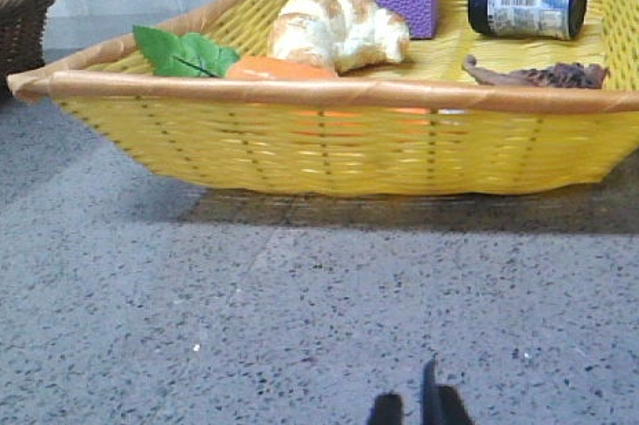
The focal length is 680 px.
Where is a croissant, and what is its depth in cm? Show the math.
Position in the image: (333, 29)
Edge pixels: (271, 25), (408, 43)
Apparent size = sqrt((408 - 271)^2 + (43 - 25)^2) = 138 px
Actual size ≈ 9.2 cm
Distance = focal length * actual size / apparent size = 680 * 9.2 / 138 = 45.3 cm
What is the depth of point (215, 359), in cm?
23.5
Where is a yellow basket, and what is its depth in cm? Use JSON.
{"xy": [382, 136], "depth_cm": 27.6}
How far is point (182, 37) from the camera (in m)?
0.391
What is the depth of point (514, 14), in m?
0.488
